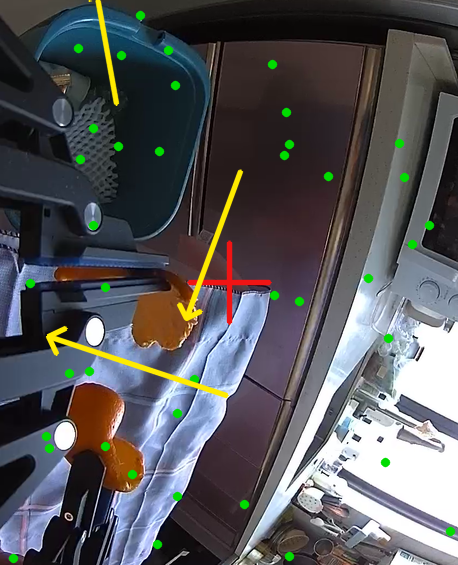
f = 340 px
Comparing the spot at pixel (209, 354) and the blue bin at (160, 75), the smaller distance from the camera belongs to the blue bin at (160, 75).
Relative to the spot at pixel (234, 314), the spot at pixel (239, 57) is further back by thirteen centimetres.
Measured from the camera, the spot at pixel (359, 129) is forty-three centimetres away.
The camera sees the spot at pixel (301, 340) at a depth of sixty-three centimetres.
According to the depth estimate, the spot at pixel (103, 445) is sixteen centimetres from the camera.
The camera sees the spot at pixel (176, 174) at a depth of thirty-three centimetres.
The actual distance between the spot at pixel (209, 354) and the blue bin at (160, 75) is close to thirty-two centimetres.
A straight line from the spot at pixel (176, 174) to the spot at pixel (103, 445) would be twenty-six centimetres long.
